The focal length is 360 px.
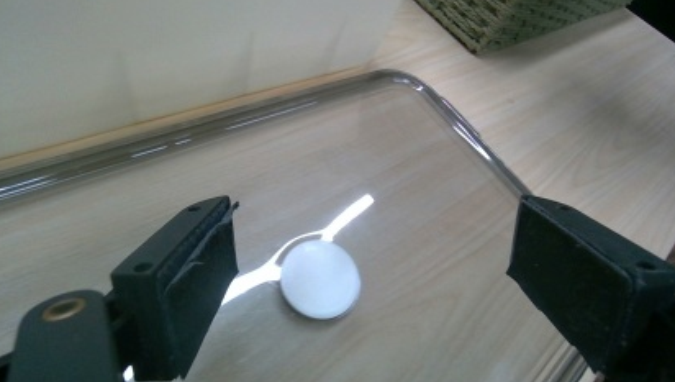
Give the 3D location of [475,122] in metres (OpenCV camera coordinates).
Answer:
(0.100, -0.050, 0.257)

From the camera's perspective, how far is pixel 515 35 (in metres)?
0.322

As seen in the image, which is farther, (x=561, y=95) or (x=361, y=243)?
(x=561, y=95)

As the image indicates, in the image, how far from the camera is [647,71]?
1.305ft

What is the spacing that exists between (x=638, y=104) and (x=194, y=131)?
0.410m

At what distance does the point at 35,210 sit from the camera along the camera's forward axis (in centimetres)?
14.3

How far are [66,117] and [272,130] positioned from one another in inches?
3.64

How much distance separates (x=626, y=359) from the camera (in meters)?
0.063

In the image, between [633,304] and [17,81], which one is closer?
[633,304]

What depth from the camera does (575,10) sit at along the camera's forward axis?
0.377m

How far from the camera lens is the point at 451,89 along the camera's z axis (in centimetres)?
27.0

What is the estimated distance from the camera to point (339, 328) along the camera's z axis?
0.498 feet

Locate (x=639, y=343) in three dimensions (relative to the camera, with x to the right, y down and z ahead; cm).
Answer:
(5.4, 2.7, 6.2)

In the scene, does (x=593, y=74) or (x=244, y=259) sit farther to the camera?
(x=593, y=74)

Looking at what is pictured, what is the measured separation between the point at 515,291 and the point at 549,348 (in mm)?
30

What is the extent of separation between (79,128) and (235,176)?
69 millimetres

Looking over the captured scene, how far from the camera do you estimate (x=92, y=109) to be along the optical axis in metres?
0.151
